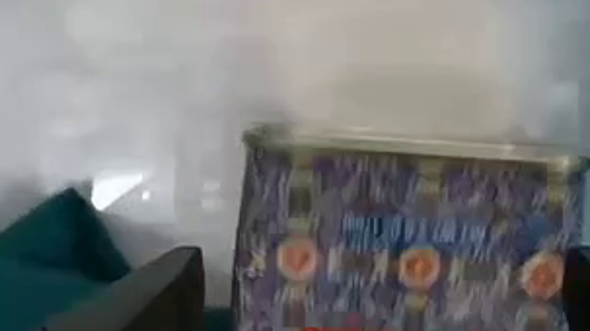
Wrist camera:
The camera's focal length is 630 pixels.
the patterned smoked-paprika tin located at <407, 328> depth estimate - 109 millimeters
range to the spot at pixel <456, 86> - 154 millimeters
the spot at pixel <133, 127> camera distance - 165 millimeters
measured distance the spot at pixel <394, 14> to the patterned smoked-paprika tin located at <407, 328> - 78 millimeters
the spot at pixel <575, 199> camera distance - 105 millimeters
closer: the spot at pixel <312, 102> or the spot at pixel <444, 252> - the spot at pixel <444, 252>
